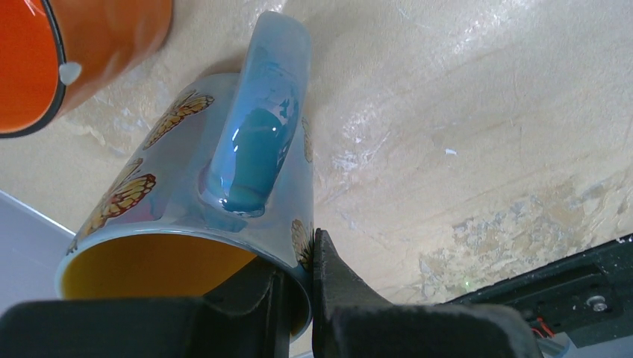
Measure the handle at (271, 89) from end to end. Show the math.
Physical span ≈ 6.2 cm
Edge pixels: (231, 211), (295, 20)
Apparent span = √((295 - 231)² + (211 - 20)²) = 201 px
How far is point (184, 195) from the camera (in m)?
0.091
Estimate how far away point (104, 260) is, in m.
0.123
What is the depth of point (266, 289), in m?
0.079
